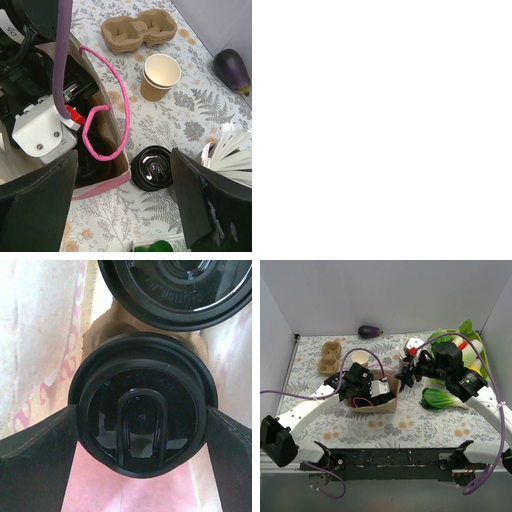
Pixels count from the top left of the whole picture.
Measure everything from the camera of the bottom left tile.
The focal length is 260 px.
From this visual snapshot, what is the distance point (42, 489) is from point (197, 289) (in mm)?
119

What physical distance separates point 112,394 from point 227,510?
7.8 centimetres

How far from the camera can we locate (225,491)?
112 mm

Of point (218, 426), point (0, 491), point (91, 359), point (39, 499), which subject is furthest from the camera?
point (91, 359)

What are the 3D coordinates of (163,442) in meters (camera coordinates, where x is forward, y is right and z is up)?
(0.147, 0.022, -0.032)

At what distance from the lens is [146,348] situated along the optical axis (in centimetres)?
14.2

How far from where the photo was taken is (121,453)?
5.93 inches

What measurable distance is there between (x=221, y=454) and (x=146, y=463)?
0.165ft

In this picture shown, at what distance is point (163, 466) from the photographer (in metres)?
0.152

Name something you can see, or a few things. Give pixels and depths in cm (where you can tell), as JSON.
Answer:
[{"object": "paper bag", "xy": [5, 319]}, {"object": "takeout coffee", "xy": [141, 408], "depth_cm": 14.4}]

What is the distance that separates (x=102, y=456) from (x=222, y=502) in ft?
0.226

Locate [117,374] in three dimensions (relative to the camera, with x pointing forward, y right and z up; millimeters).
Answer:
(133, -4, 6)

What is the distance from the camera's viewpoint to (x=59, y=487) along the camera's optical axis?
12.1 centimetres

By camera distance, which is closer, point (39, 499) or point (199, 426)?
point (39, 499)

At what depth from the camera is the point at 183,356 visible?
142 mm

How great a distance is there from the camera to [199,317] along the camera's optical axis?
13.8 centimetres

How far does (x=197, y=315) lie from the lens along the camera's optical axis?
13.8cm
